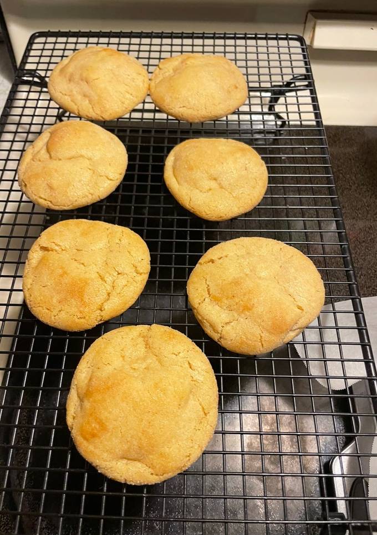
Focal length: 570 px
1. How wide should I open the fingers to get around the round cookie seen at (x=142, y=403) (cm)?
9.5 cm.
